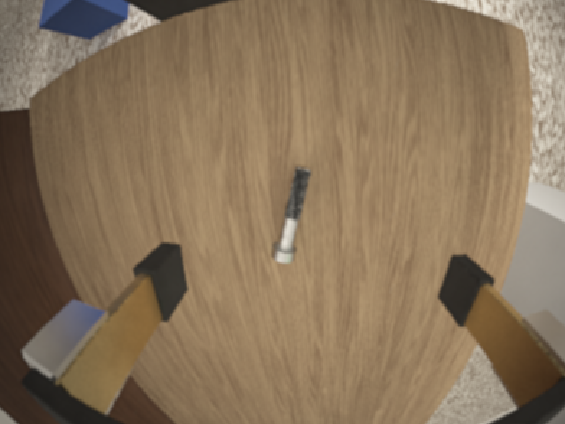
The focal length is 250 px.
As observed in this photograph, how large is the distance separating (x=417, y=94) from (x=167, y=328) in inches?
17.23

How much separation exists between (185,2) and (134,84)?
22.09 inches

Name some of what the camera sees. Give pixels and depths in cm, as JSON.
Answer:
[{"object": "bolt", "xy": [291, 217], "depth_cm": 22.2}]

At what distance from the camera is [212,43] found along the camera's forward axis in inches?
7.54

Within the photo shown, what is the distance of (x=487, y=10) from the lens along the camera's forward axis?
2.064ft

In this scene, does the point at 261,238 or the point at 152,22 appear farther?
the point at 152,22

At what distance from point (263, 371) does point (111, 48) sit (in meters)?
0.490

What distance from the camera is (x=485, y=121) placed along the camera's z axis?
0.608 feet

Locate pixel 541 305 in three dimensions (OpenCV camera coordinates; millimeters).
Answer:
(999, 376, 527)

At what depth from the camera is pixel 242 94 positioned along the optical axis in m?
0.207

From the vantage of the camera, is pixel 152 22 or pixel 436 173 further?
pixel 152 22

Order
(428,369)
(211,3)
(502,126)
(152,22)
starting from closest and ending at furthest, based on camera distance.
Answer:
(502,126) < (428,369) < (211,3) < (152,22)

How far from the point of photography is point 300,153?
0.221 meters

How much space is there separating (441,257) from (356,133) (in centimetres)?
17.5

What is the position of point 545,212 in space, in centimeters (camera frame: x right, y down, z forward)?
(97.8, 0.7, 54.2)

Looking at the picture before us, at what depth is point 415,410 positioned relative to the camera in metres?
0.375

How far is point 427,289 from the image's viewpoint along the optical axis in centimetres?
25.8

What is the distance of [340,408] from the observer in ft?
1.215
